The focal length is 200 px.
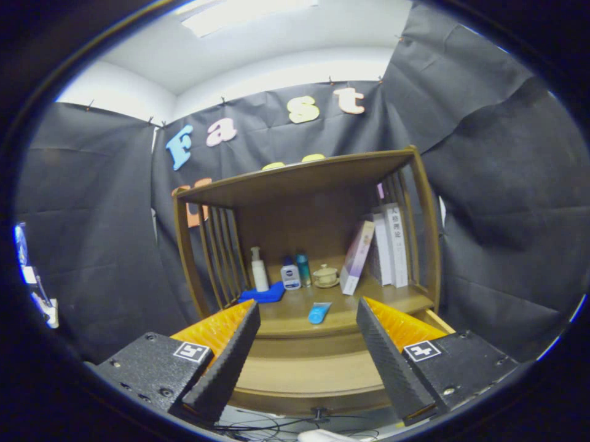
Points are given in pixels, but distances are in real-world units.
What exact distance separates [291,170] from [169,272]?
1170 millimetres

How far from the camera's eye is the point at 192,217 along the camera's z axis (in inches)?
41.92

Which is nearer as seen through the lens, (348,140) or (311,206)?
(311,206)

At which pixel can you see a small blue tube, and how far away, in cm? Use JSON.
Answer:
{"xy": [319, 312], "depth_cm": 39.3}

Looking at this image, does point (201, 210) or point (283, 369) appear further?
point (201, 210)

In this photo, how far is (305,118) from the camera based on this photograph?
1.21 m

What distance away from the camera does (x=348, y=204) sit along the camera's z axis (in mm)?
677

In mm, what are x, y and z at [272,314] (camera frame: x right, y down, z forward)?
(-63, 277, 457)

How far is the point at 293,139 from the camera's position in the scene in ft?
3.93

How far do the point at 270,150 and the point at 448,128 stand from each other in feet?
3.43

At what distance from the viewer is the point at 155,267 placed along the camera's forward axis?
0.97 m

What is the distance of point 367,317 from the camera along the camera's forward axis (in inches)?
4.47

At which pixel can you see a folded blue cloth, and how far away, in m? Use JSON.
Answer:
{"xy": [263, 294], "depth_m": 0.565}

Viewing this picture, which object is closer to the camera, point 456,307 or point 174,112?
point 456,307

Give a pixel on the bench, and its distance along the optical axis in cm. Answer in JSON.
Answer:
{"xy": [292, 313], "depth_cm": 45.0}

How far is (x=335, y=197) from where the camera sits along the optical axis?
68.6 centimetres

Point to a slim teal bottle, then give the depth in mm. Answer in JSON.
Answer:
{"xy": [302, 268], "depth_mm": 664}

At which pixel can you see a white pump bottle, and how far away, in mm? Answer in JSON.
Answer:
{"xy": [259, 269], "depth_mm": 668}

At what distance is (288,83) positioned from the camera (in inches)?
51.02

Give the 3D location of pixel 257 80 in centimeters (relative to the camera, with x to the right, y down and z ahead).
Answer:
(-39.1, -150.0, 134.2)

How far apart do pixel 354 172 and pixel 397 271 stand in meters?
0.31

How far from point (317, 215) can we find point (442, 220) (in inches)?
27.84

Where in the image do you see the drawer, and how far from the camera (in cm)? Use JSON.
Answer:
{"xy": [305, 368], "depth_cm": 31.4}
